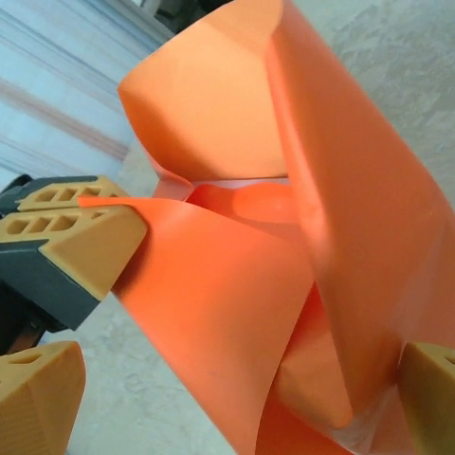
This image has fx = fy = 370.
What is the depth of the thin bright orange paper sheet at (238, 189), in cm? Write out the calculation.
Real size ≈ 14.1 cm
Endpoints: (143, 62), (398, 402)
Size in the image = sqrt((398 - 143)^2 + (402 - 62)^2) = 425 px
Distance = focal length * real size / size in the image = 370 * 14.1 / 425 = 12.3 cm
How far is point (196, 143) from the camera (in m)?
0.16
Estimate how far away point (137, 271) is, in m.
0.16
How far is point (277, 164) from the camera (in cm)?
14.3
